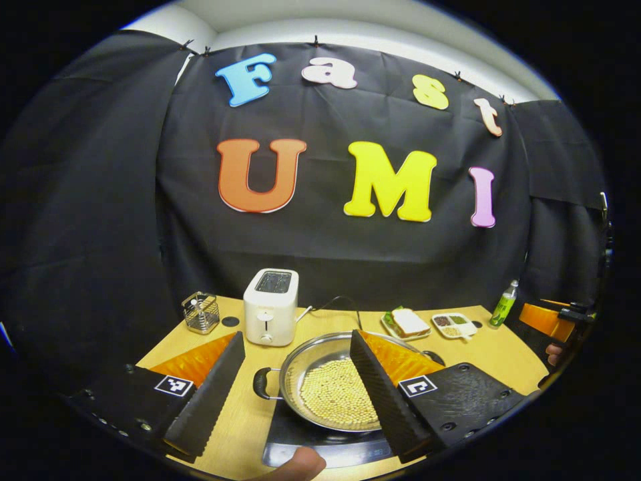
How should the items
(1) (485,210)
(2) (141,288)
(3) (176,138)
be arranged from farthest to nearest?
1. (1) (485,210)
2. (3) (176,138)
3. (2) (141,288)

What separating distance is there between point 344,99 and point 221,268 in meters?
0.902

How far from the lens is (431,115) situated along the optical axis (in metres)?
0.708

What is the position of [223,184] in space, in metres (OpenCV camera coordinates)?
(-0.350, -0.237, 0.696)

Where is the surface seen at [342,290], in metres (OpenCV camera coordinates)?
(0.089, 0.221, 0.802)

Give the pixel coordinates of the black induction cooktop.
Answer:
[341,451]

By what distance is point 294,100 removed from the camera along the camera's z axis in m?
0.661

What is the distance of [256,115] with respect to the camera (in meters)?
0.659

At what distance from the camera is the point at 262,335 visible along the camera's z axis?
0.451 meters

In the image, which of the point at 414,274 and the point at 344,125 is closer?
the point at 344,125

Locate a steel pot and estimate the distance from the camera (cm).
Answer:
(299, 365), 31.0 cm

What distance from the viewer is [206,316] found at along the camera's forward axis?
471mm

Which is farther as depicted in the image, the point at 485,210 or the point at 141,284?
the point at 485,210

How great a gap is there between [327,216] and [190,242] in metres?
0.543

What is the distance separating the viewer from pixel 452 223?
786mm

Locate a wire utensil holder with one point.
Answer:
(200,312)

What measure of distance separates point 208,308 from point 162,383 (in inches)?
19.70

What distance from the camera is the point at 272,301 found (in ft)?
1.451

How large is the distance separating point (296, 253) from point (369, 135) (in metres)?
0.581

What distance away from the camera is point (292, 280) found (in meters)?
0.568

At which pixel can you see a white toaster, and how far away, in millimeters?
(270, 306), 438 millimeters
